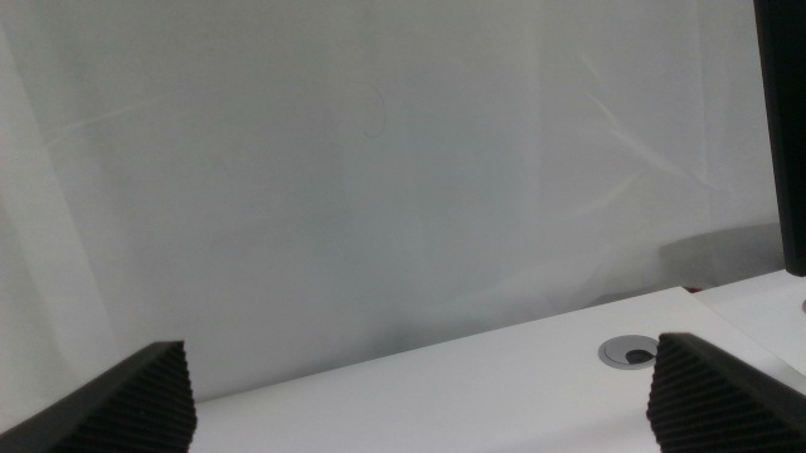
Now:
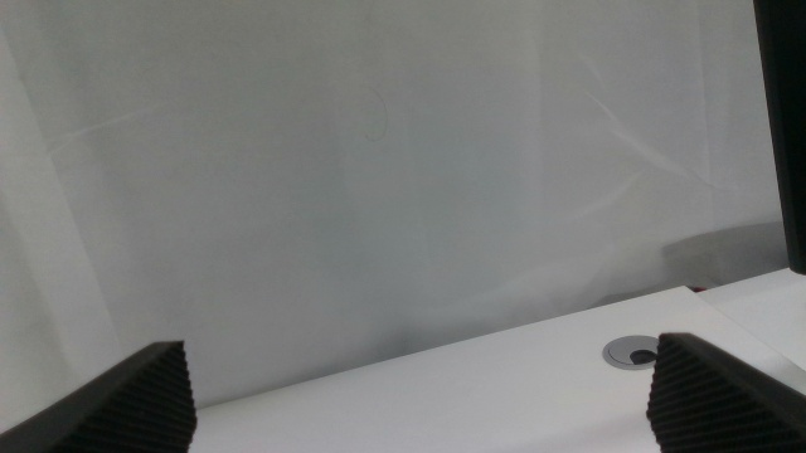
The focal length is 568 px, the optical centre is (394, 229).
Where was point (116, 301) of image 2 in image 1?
[112, 295]
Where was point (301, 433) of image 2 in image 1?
[296, 429]
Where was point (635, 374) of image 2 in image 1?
[631, 374]
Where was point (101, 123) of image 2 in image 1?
[98, 116]
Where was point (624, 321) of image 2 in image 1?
[620, 321]
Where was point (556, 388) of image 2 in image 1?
[551, 386]
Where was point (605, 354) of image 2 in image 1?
[601, 353]
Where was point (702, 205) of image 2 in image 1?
[699, 206]
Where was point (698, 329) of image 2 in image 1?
[696, 329]
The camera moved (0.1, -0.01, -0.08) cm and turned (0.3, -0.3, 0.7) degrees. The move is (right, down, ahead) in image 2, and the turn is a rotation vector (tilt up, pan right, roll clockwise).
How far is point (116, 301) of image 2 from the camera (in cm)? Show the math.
Match in image 1: (112, 295)
Lens distortion: small
With the camera's turn undone = (112, 295) rotated by (-0.3, 0.3, -0.7) degrees = (116, 301)
Shift in x = 116 - 116 = 0 px, too small to triangulate
Depth: about 57.3 cm
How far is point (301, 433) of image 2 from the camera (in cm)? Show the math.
Match in image 1: (296, 429)
Lens distortion: small
With the camera's turn undone = (296, 429) rotated by (-0.3, 0.3, -0.7) degrees = (301, 433)
Shift in x = 301 - 301 = 0 px, too small to triangulate
Depth: about 52.7 cm
